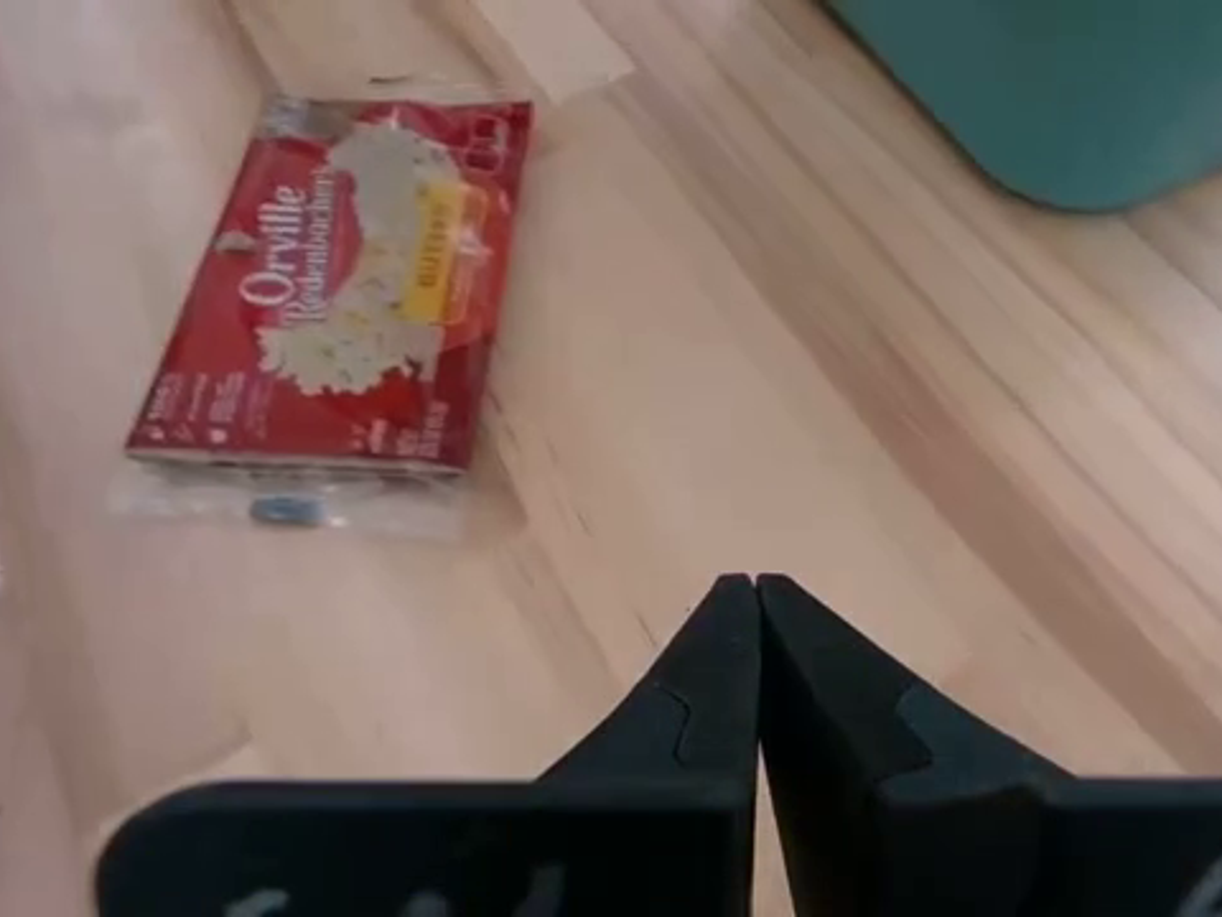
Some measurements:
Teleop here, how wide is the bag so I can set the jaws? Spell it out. ten centimetres
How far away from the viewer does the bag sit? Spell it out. twenty-eight centimetres
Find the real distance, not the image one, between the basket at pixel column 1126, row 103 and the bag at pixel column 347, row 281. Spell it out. twenty-six centimetres
